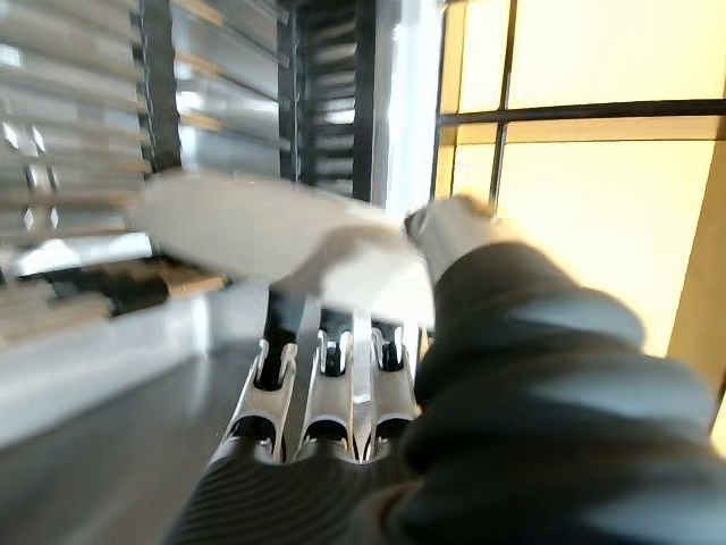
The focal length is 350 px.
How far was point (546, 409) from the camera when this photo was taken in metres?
0.044

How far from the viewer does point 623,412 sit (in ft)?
0.140

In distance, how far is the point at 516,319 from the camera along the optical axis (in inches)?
1.97

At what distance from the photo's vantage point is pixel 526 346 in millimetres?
50

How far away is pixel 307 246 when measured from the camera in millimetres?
123

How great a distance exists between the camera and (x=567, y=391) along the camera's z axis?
0.144 ft

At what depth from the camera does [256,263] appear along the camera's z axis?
0.124m

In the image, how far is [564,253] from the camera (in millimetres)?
354

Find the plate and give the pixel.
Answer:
[251, 239]
